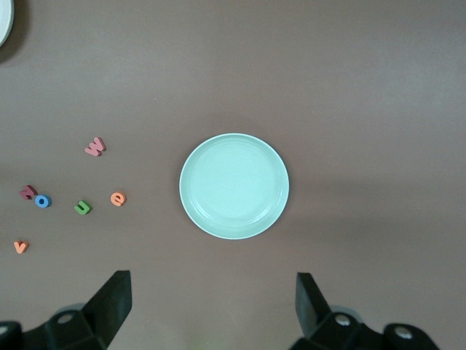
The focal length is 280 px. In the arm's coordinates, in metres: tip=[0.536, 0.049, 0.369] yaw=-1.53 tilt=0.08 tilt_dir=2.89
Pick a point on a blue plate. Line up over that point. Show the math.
Blue plate: pixel (234, 179)
Spot straight below the gripper: (231, 170)
Offset right in the picture ≈ 0.004 m
Offset up in the picture ≈ -0.016 m
Picture right, in the arm's axes = (cos(yaw), sin(yaw)) = (cos(-1.53), sin(-1.53)) = (0.041, -0.999)
Picture up, in the arm's axes = (-sin(yaw), cos(yaw)) = (0.999, 0.041)
Move = offset right · picture right + offset up · picture up = 0.004 · (0.041, -0.999) + (-0.016) · (0.999, 0.041) = (-0.016, -0.005) m
Goal = tip + move = (0.536, 0.049) + (-0.016, -0.005) = (0.520, 0.044) m
Distance to move = √((-0.016)² + (-0.005)²) = 0.017 m
Already lined up (within 0.02 m)? 0.017 < 0.02, so yes
